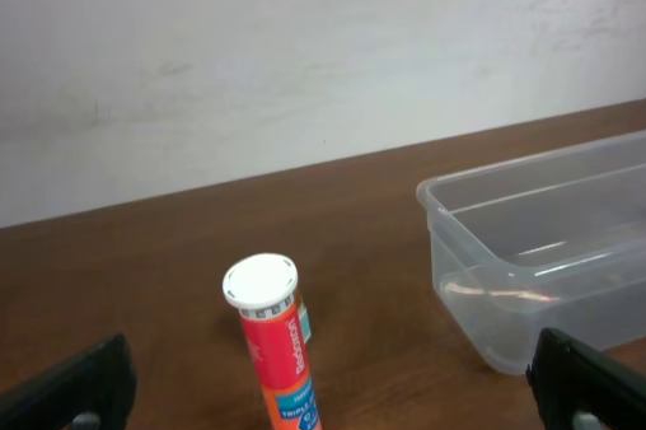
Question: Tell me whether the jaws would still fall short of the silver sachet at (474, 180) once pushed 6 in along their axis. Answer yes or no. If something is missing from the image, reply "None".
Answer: None

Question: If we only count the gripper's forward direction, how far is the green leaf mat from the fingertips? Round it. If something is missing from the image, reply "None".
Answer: None

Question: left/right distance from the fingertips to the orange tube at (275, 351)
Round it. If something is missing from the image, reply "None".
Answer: 1 in to the left.

